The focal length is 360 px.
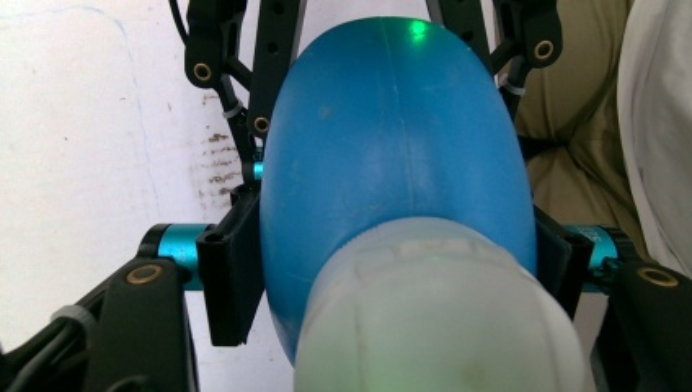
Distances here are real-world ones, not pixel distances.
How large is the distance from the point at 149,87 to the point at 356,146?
29.1 centimetres

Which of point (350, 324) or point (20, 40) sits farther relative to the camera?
point (20, 40)

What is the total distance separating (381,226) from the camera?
67 millimetres

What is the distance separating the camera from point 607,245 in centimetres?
8.5

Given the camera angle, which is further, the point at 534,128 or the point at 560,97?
the point at 534,128

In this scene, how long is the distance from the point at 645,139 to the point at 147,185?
1.614ft

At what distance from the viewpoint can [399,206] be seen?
0.224 feet

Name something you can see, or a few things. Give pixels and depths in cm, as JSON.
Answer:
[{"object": "blue bottle", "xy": [392, 138], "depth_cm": 7.0}]

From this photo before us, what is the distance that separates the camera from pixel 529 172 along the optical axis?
0.476m

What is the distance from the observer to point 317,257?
7.1cm

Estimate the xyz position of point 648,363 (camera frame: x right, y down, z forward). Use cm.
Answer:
(4.7, 2.6, 5.5)

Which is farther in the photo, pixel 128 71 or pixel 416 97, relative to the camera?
pixel 128 71

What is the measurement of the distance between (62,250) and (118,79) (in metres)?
0.158

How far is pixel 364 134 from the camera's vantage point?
0.071 meters

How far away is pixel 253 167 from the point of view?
14.8cm

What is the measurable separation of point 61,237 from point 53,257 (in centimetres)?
2.0

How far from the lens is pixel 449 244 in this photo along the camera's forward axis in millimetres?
61

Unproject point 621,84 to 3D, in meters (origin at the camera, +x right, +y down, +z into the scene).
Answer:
(0.295, -0.120, 0.377)
